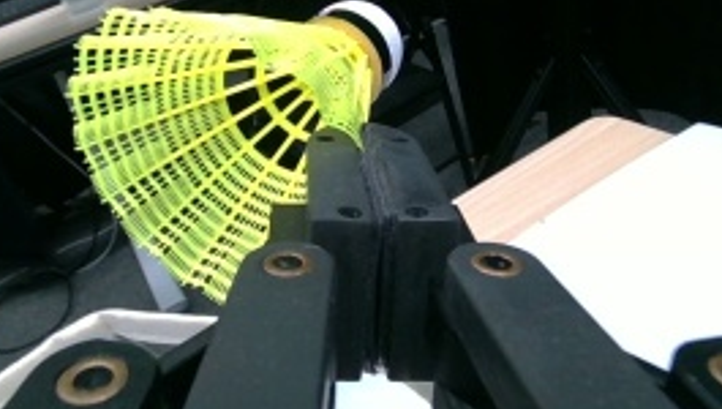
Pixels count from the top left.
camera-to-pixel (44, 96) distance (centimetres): 151.0
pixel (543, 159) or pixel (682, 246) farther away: pixel (543, 159)
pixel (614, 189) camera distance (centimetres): 49.4
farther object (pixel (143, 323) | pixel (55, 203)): pixel (55, 203)
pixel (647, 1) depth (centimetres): 118.0
